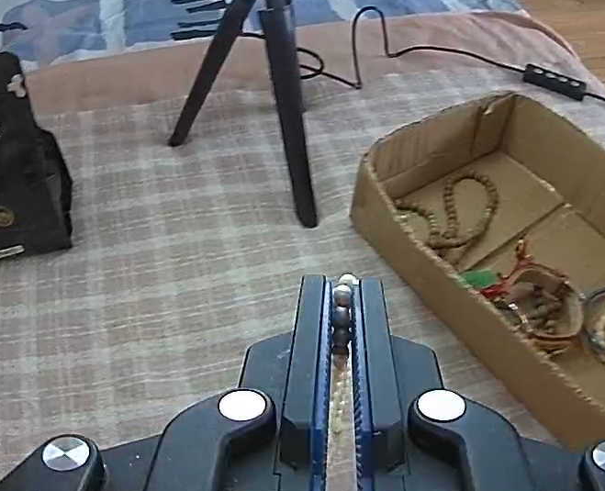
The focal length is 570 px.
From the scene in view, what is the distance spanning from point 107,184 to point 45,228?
79 mm

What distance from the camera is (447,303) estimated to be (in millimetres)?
328

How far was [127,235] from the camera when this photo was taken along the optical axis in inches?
15.09

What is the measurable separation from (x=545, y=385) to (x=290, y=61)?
9.87 inches

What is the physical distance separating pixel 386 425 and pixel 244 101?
0.44 meters

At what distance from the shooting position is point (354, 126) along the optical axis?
47.1 cm

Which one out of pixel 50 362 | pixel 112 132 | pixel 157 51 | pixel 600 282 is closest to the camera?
pixel 50 362

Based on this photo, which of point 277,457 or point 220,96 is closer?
point 277,457

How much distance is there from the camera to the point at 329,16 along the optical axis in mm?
624

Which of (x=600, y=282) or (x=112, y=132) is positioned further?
(x=112, y=132)

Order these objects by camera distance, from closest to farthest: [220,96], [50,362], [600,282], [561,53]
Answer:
1. [50,362]
2. [600,282]
3. [220,96]
4. [561,53]

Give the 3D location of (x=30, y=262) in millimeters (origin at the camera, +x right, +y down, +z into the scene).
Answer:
(-188, 18, 361)

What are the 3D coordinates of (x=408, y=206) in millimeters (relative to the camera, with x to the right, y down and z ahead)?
(76, -27, 402)

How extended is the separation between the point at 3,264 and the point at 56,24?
1.176 feet

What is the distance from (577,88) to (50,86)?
20.71 inches

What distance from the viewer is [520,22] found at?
626mm

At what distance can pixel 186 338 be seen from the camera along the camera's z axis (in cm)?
33.6

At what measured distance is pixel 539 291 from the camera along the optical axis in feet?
1.18

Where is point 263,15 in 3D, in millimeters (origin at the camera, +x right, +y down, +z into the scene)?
(-26, -144, 334)

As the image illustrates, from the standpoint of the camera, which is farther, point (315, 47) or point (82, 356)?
point (315, 47)

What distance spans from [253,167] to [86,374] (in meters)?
0.20

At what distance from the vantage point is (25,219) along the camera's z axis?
335mm

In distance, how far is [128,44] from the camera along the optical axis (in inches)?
22.39
